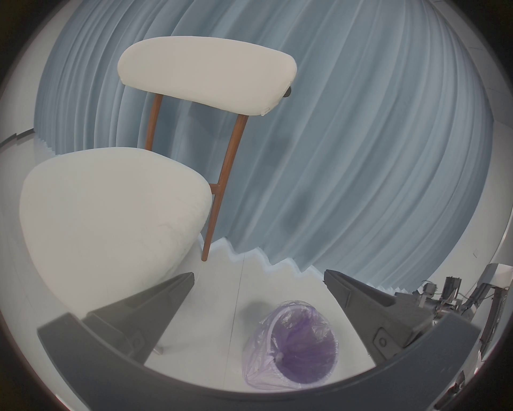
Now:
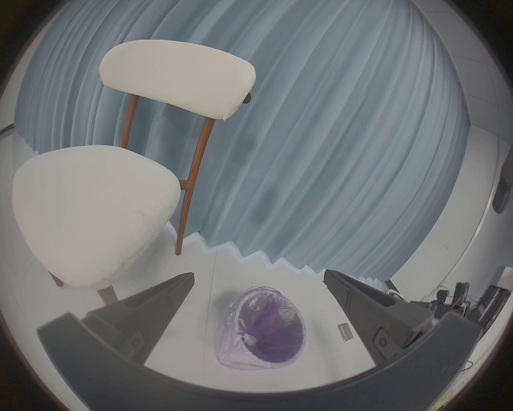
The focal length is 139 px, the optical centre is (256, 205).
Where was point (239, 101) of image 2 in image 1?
[280, 95]
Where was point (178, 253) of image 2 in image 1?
[204, 259]
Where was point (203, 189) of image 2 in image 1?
[233, 193]
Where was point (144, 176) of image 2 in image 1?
[171, 180]
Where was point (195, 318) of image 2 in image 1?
[219, 329]
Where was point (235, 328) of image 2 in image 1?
[267, 348]
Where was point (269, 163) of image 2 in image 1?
[303, 165]
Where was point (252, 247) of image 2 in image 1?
[282, 255]
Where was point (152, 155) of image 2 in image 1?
[179, 157]
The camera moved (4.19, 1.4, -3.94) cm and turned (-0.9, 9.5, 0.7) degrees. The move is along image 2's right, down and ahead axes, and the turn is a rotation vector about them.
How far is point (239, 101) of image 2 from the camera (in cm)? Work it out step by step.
Match in image 1: (280, 95)
Lens distortion: too large to triangulate
Depth ≈ 23.6 cm
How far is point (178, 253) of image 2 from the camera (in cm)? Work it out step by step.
Match in image 1: (204, 259)
Lens distortion: too large to triangulate
Depth ≈ 58.9 cm
